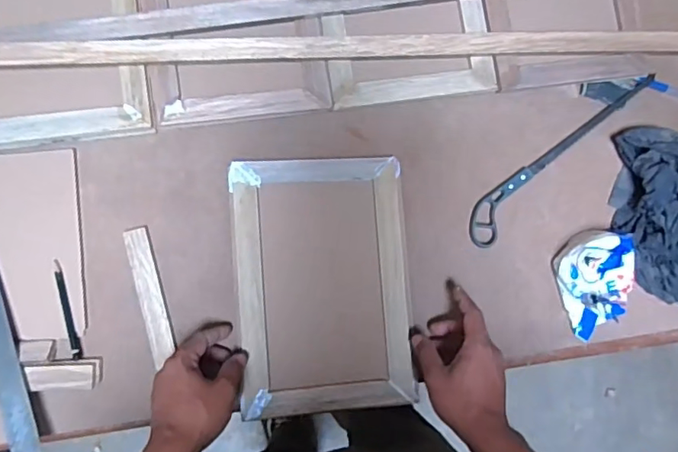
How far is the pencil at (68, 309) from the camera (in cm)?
60.0
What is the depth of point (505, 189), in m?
0.679
